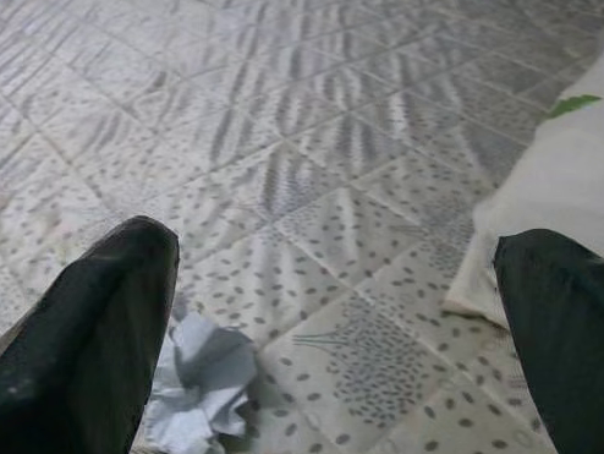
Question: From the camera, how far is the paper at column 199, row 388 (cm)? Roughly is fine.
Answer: 29 cm.

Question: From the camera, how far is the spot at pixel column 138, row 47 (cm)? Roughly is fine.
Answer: 72 cm.

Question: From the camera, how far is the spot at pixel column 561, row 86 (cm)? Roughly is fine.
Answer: 64 cm.

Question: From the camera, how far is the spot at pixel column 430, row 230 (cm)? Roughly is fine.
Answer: 43 cm.

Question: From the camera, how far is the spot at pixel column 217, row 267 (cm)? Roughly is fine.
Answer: 40 cm.

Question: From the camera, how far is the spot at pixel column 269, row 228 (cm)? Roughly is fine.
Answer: 43 cm.

